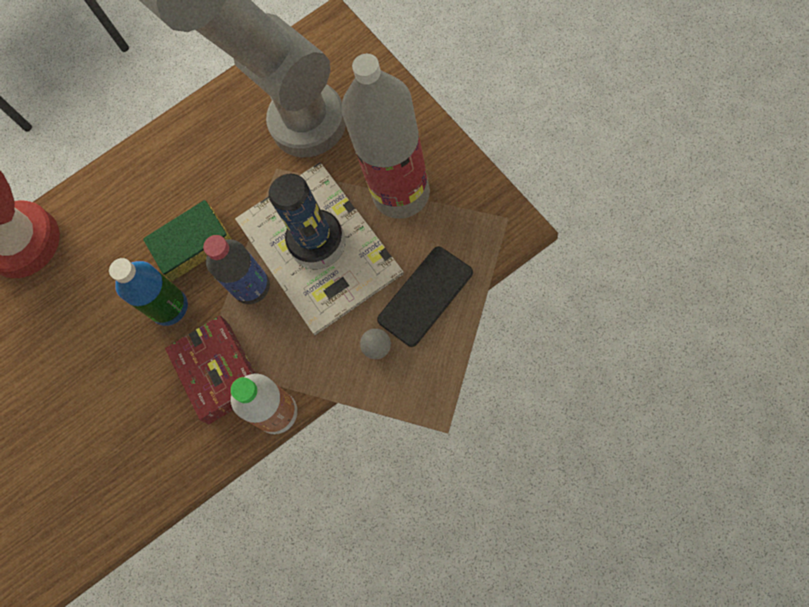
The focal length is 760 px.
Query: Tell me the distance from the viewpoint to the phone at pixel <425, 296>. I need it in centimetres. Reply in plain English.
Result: Relative to the camera, the phone at pixel <425, 296> sits at a depth of 108.6 cm.
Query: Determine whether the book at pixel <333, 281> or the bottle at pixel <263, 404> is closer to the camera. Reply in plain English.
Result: Weighing the book at pixel <333, 281> against the bottle at pixel <263, 404> for camera distance, the nearer is the bottle.
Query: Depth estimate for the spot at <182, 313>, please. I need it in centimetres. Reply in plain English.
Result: In this image, the depth of the spot at <182, 313> is roughly 112.8 cm.
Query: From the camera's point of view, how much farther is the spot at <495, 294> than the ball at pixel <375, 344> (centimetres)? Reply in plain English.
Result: Depth-wise, the spot at <495, 294> exceeds the ball at pixel <375, 344> by 89.7 cm.
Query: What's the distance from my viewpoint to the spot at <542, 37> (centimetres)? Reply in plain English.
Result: The z-distance from the camera to the spot at <542, 37> is 217.2 cm.
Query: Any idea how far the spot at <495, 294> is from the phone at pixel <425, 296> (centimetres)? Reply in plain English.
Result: The 3D distance between the spot at <495, 294> and the phone at pixel <425, 296> comes to 87.2 cm.
